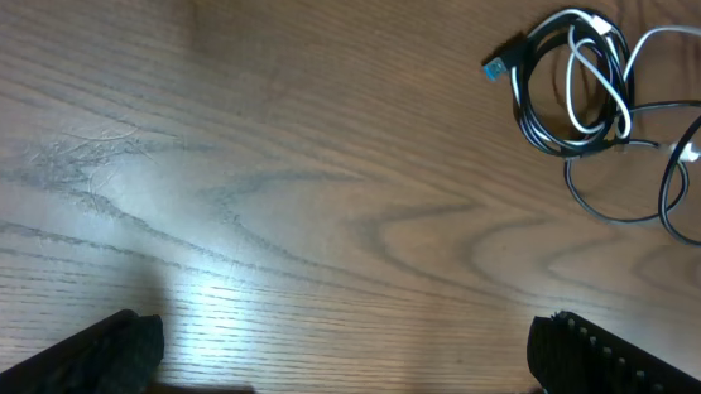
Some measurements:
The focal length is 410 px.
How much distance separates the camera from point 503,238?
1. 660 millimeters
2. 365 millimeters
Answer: 2
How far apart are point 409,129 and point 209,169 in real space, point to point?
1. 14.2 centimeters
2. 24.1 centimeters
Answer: 1
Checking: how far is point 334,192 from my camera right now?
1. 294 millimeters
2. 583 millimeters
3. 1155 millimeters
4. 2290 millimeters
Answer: 1
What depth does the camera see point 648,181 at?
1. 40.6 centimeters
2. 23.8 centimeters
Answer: 1
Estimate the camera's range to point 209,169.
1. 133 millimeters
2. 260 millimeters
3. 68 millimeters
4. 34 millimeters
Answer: 2
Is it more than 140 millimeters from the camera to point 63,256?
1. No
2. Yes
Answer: 2
